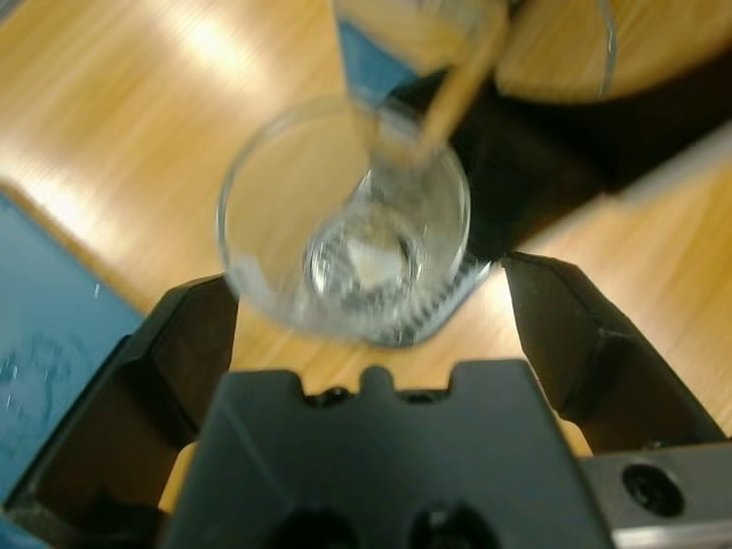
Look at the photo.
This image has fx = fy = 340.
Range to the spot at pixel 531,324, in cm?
Roughly 10.3 centimeters.
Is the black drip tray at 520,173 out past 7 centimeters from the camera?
Yes.
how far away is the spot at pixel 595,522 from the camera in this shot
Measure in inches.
1.5 inches or so.
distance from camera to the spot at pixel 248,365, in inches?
Depth: 7.9 inches.
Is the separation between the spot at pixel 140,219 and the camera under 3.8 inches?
No.
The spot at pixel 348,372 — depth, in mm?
196 millimeters from the camera.
